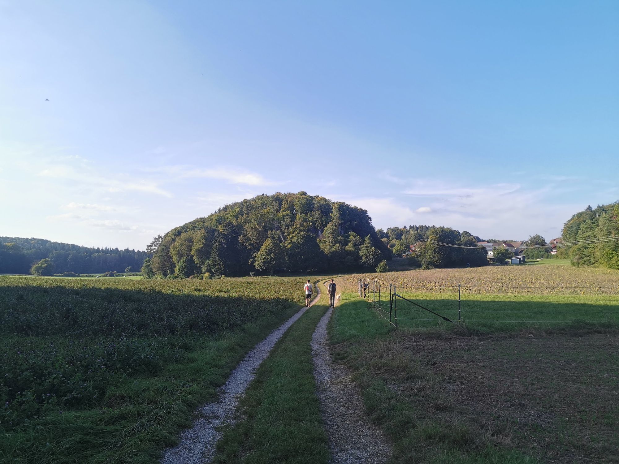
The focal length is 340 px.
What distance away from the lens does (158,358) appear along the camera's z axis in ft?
28.9

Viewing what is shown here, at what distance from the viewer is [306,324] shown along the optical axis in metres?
16.5

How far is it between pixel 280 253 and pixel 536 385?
73249 millimetres

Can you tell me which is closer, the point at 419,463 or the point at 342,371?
the point at 419,463

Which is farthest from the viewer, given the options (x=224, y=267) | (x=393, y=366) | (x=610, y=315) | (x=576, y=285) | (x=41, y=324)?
(x=224, y=267)

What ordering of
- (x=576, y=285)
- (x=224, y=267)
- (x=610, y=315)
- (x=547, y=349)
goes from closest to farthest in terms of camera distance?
(x=547, y=349) < (x=610, y=315) < (x=576, y=285) < (x=224, y=267)

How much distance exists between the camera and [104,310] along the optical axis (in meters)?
15.5

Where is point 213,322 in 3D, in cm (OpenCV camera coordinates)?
(-401, 379, 1426)

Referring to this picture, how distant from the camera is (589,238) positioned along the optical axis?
7300cm

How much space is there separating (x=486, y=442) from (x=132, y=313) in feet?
47.2

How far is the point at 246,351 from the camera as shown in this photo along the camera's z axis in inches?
443

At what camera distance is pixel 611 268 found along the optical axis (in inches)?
2335

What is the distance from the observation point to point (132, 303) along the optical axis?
61.4ft

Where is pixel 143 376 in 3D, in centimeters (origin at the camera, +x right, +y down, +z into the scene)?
(-380, 331, 780)

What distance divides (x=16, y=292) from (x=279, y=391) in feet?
88.1

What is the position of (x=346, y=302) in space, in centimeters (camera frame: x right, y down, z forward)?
(261, 495, 2380)

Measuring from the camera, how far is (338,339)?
12.9m

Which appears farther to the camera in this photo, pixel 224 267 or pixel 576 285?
pixel 224 267

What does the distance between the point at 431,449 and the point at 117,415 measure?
16.1 feet

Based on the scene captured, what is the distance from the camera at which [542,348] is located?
10.7 m

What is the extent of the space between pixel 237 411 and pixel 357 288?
28.2m

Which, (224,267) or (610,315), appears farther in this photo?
(224,267)

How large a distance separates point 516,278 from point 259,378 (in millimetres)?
44362
